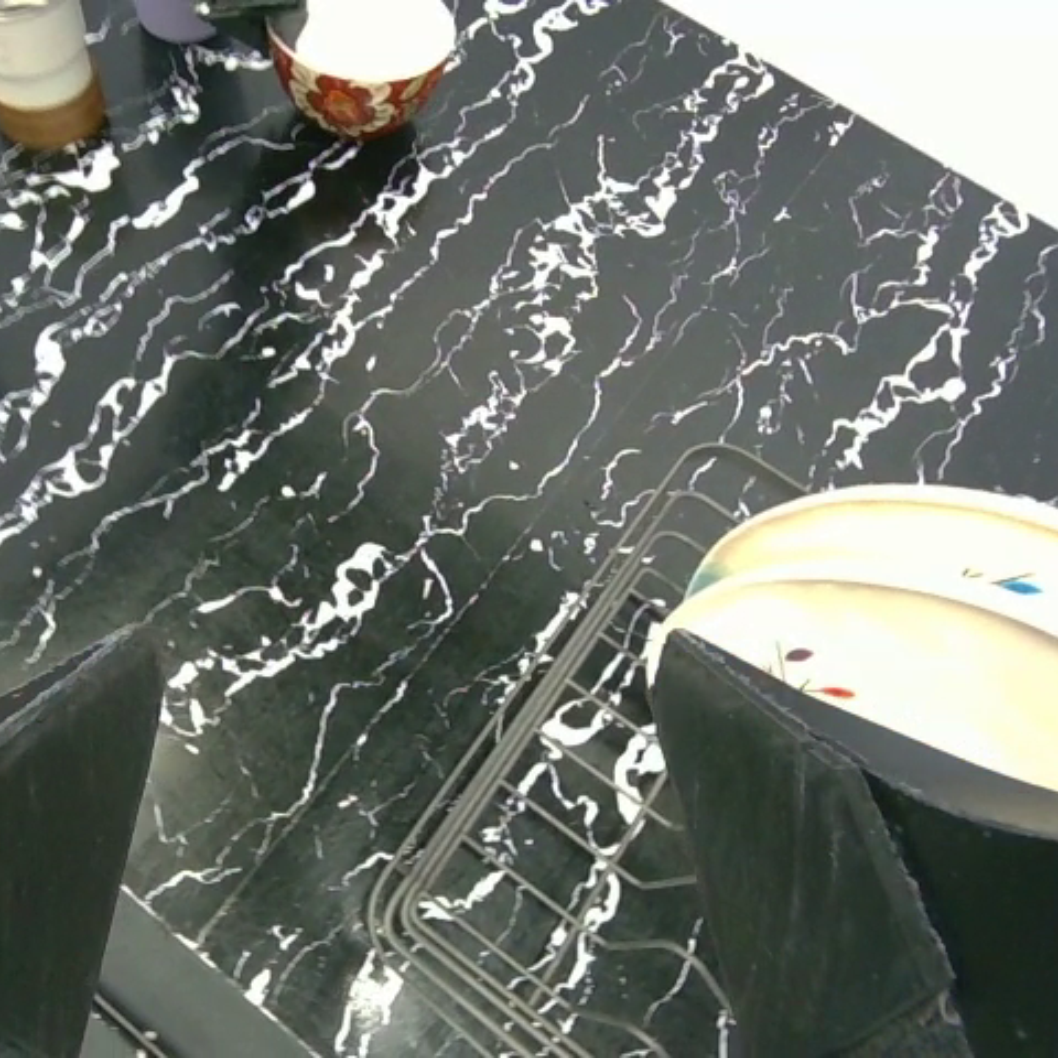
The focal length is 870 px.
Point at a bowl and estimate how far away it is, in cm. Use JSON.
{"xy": [360, 87], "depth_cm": 49.5}
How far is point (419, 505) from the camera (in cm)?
46.8
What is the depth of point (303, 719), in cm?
41.7
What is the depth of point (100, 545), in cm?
44.2
